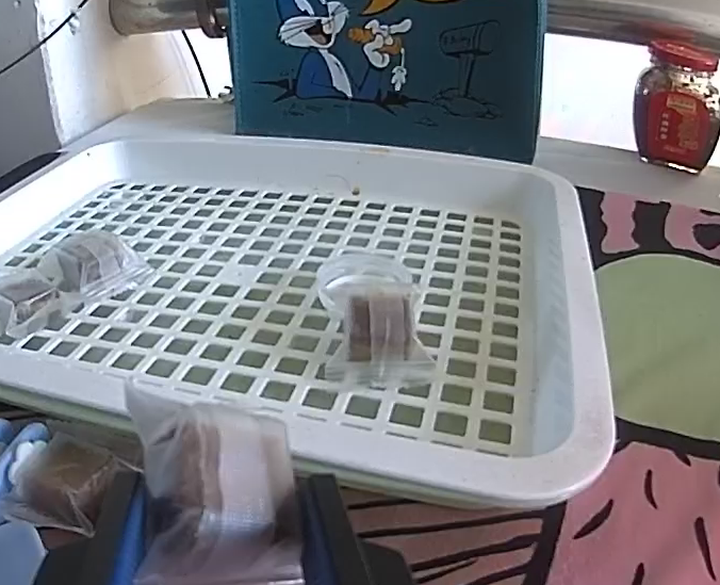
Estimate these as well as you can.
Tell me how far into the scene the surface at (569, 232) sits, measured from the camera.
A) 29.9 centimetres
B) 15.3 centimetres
A
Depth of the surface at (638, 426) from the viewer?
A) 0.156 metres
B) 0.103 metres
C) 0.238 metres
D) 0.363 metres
C
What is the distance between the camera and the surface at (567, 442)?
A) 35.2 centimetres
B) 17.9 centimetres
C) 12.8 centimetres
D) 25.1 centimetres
B
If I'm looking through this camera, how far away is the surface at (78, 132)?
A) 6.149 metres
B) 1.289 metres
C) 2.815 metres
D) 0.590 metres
D
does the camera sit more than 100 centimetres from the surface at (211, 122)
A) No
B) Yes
A
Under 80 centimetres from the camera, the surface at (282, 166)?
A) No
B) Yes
B
